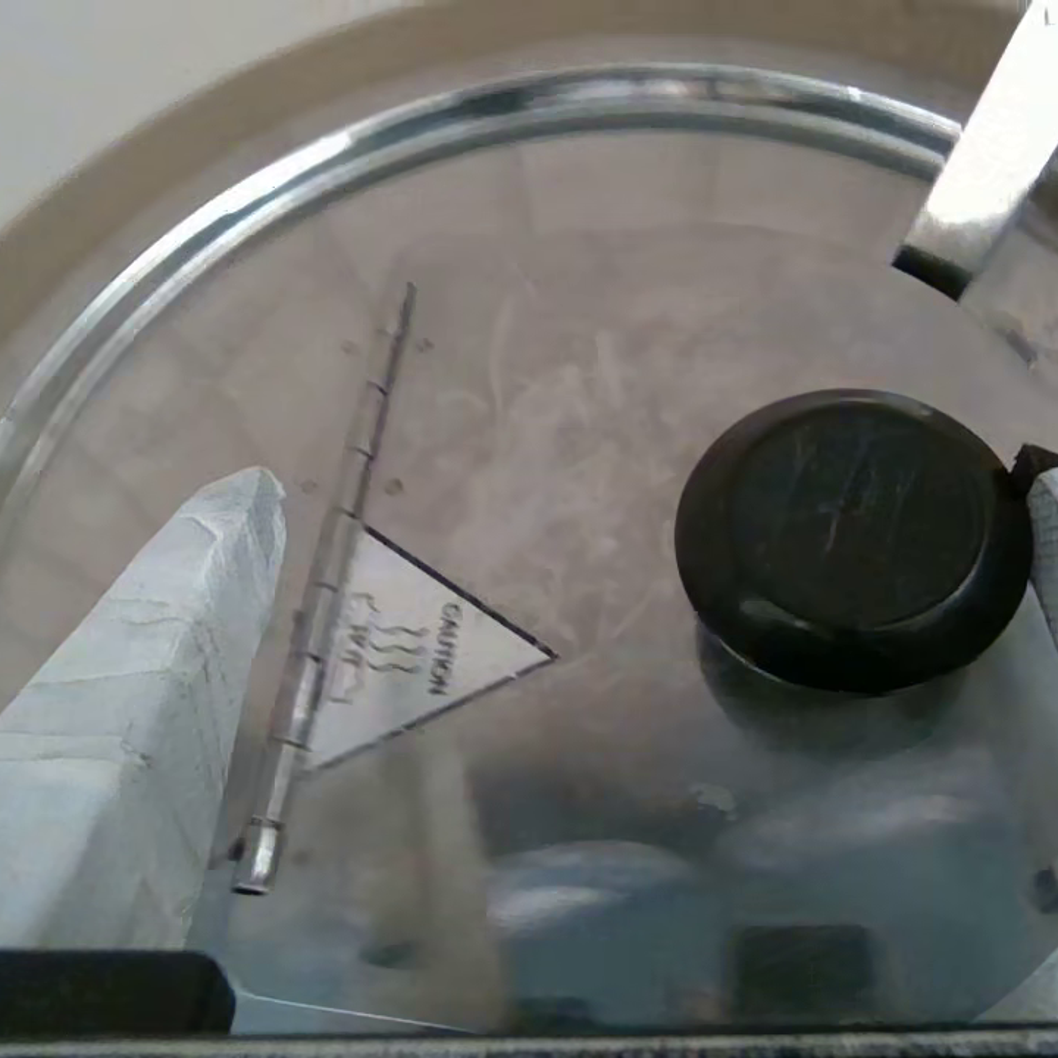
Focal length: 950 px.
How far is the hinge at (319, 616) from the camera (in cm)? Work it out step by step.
Physical size ≈ 10.7 cm
Endpoints: (249, 892), (399, 305)
Size in pixels = sqrt((399 - 249)^2 + (892 - 305)^2) = 606 px
Depth = focal length * physical size / size in pixels = 950 * 10.7 / 606 = 16.8 cm
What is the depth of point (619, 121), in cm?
19.8
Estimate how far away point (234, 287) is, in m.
0.187
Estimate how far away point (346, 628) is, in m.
0.153
